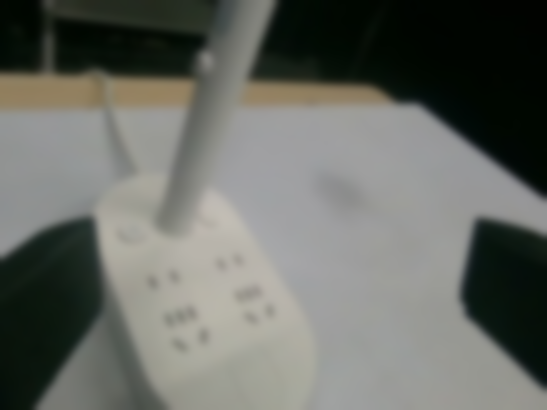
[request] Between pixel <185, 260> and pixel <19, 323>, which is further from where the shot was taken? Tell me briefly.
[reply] Of the pair pixel <19, 323> and pixel <185, 260>, the one farther out is pixel <185, 260>.
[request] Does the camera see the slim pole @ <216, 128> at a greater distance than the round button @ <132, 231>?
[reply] No
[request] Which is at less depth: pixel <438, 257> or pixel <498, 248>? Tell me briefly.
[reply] Looking at pixel <438, 257> and pixel <498, 248>, the camera sits closer to pixel <498, 248>.
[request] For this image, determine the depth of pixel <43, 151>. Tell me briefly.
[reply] Seen from the camera, pixel <43, 151> lies at a depth of 276 mm.
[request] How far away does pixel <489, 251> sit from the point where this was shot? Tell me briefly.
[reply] The z-distance from the camera to pixel <489, 251> is 83 mm.
